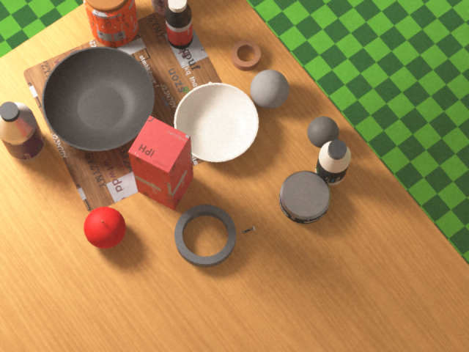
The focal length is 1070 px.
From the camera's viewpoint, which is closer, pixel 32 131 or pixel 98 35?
pixel 32 131

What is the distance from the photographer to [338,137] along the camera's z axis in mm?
1797

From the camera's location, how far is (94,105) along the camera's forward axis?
1837 mm

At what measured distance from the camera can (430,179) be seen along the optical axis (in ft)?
8.839

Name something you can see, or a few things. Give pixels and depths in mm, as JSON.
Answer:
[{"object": "can", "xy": [305, 196], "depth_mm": 1759}, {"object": "bowl", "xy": [218, 121], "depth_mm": 1831}]

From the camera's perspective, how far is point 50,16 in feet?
9.253

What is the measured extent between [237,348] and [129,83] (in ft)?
1.608

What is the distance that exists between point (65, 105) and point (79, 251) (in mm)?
255

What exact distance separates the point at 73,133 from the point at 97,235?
0.659 ft

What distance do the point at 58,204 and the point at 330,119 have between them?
1.568ft

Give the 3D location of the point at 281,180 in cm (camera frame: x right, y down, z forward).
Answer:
(8.0, 0.8, 180.4)

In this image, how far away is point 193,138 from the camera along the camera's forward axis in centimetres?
181.8

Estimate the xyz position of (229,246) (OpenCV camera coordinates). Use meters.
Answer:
(-0.008, 0.115, 1.743)

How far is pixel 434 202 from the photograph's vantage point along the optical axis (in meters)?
2.675

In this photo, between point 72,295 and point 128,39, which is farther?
point 128,39

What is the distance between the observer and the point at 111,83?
1.849 metres

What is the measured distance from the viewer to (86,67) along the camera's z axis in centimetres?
184.2

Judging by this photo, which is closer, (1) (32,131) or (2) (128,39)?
(1) (32,131)
